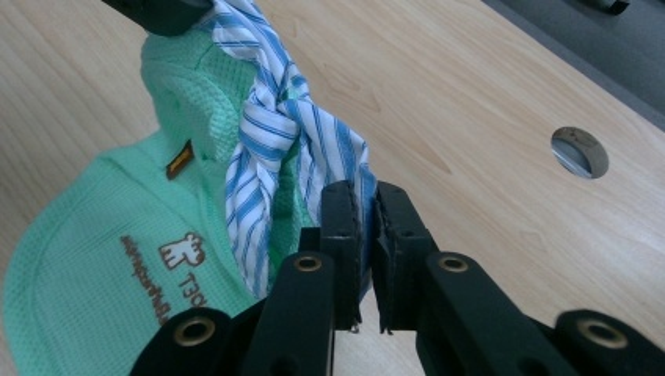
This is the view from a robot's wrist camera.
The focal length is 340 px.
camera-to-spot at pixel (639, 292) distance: 0.229 metres
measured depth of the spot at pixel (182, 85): 0.131 metres
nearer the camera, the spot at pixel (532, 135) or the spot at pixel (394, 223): the spot at pixel (394, 223)
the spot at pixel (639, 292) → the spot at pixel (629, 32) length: 1.489 metres
